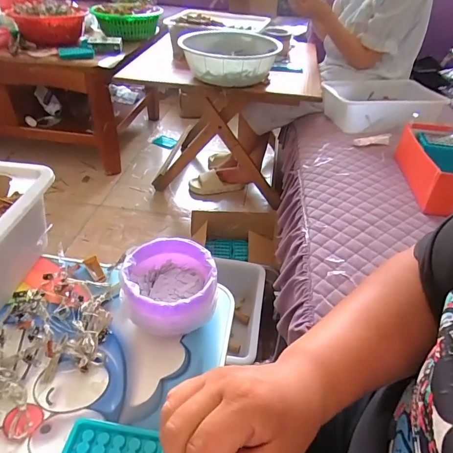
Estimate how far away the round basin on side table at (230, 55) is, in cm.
118.5
